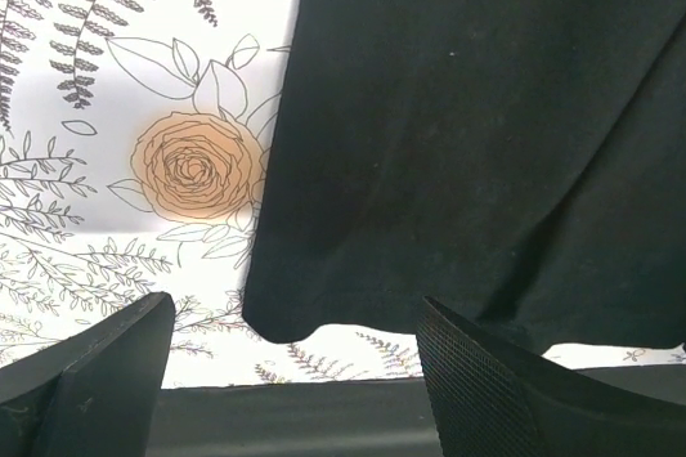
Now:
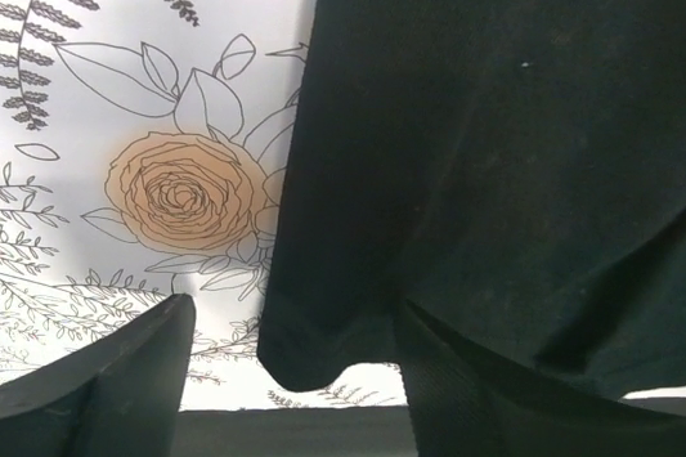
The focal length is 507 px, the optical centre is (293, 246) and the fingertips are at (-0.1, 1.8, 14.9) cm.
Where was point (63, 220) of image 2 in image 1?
[92, 190]
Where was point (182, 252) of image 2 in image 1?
[189, 221]
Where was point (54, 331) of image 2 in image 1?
[69, 301]
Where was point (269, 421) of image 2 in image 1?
[254, 400]
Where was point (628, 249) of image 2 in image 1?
[546, 213]
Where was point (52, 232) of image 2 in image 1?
[80, 201]
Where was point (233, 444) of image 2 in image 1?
[220, 427]
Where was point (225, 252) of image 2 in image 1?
[226, 221]
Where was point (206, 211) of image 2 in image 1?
[212, 183]
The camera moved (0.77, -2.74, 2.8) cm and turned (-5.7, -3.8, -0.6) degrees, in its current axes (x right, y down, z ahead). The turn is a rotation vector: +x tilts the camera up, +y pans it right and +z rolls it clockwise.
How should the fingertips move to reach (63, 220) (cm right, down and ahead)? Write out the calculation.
Same point in image 1: (92, 190)
Lens distortion: small
Corrected for the turn = (92, 190) rotated by (5.7, 3.8, 0.6) degrees = (128, 138)
Parallax in y = 138 - 220 = -82 px
Pixels from centre = 138 - 246 = -108 px
Depth = (focal length × move down - pixels from centre × move ahead) / parallax = (507 × (-2.74) - (-108) × 2.8) / (-82) = (-1389.18 - (-302.4)) / (-82) = -1086.78 / (-82) = 13.3 cm
Right of the camera = (x - centre x) × depth / focal length = (63 - 293) × 13.3 / 507 = -6.0 cm
Down from the camera = (y - centre y) × depth / focal length = (220 - 246) × 13.3 / 507 = -0.7 cm
From the fingertips = (right, down, depth) - fingertips = (-6.0, -0.7, 13.3) - (-0.1, 1.8, 14.9) = (-5.9, -2.5, -1.6) cm
Between the fingers? no
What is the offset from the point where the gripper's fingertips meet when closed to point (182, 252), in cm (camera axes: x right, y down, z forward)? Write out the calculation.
Same point in image 1: (189, 221)
Lens distortion: small
Corrected for the turn = (189, 221) rotated by (5.7, 3.8, 0.6) degrees = (223, 170)
Parallax in y = 170 - 252 = -82 px
Pixels from centre = 170 - 246 = -76 px
Depth = (focal length × move down - pixels from centre × move ahead) / parallax = (507 × (-2.74) - (-76) × 2.8) / (-82) = (-1389.18 - (-212.8)) / (-82) = -1176.38 / (-82) = 14.3 cm
Right of the camera = (x - centre x) × depth / focal length = (182 - 293) × 14.3 / 507 = -3.1 cm
Down from the camera = (y - centre y) × depth / focal length = (252 - 246) × 14.3 / 507 = 0.2 cm
From the fingertips = (right, down, depth) - fingertips = (-3.1, 0.2, 14.3) - (-0.1, 1.8, 14.9) = (-3.0, -1.6, -0.6) cm
Between the fingers? maybe
